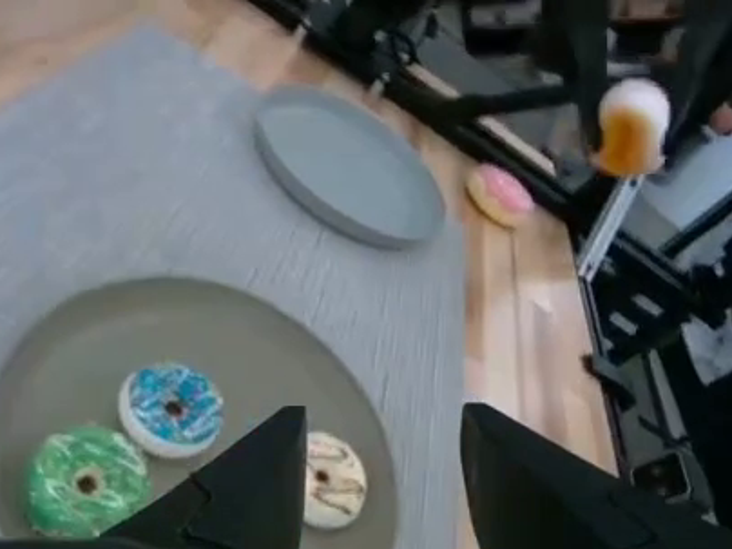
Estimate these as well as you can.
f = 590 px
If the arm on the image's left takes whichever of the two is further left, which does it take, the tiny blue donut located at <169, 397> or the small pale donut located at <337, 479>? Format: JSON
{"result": "the tiny blue donut"}

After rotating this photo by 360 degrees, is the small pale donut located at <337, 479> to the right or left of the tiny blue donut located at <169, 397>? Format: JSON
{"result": "right"}

